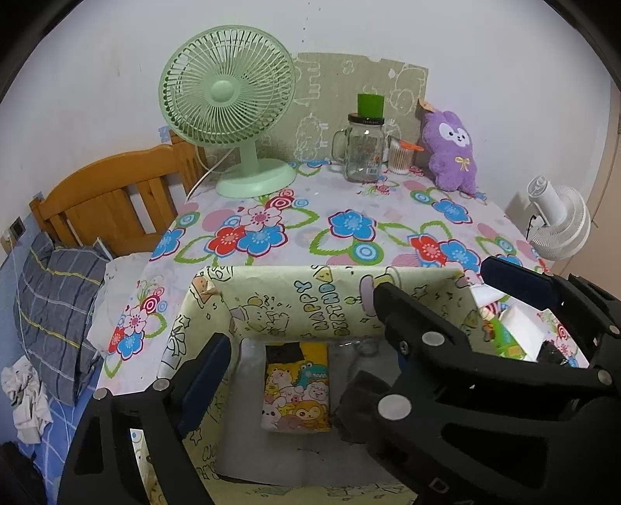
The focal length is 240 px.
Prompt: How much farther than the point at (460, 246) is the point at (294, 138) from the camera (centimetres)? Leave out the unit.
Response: 19.4

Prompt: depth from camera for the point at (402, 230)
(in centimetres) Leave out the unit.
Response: 34.7

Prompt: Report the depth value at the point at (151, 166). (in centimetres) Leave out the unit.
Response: 48.3

